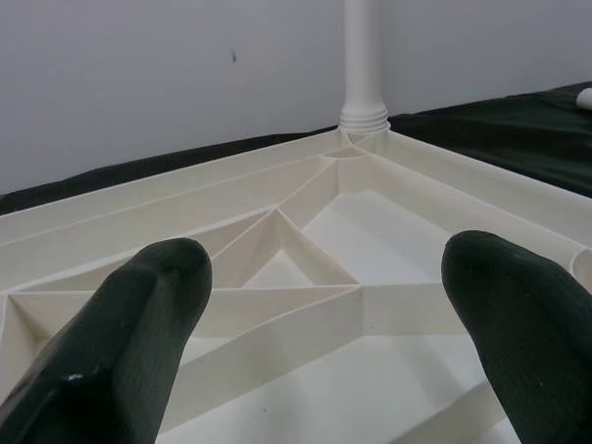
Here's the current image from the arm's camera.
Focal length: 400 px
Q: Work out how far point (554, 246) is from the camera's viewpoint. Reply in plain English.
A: Depth: 23.2 cm.
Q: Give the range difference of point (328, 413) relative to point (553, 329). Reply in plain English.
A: 10.3 cm.
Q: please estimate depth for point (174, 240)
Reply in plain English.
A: Somewhere near 9.6 cm.
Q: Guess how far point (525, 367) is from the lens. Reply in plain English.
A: Approximately 7.1 cm.
